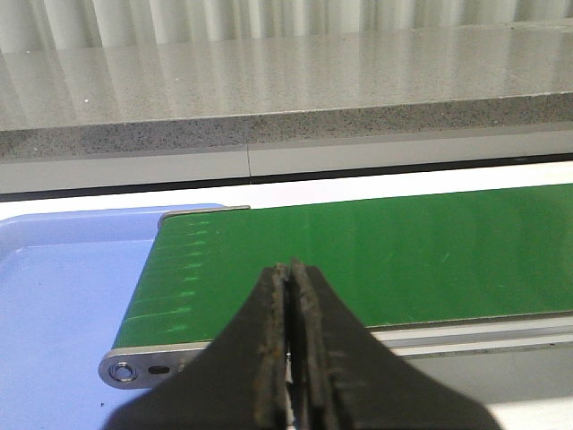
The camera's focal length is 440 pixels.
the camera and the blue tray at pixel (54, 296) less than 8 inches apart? nope
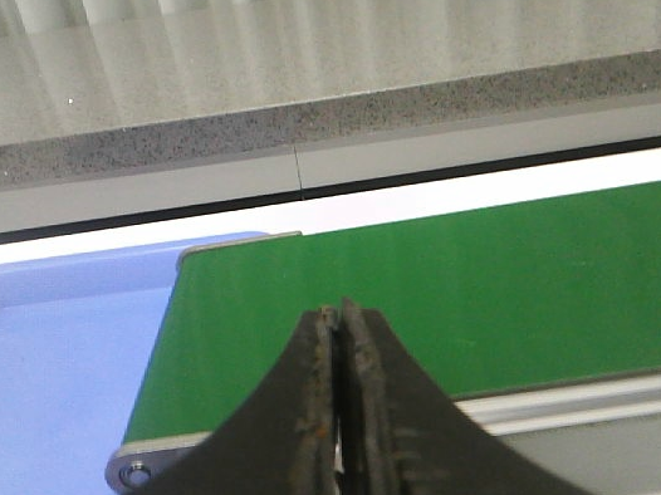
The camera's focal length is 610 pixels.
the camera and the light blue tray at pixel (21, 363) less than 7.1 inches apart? nope
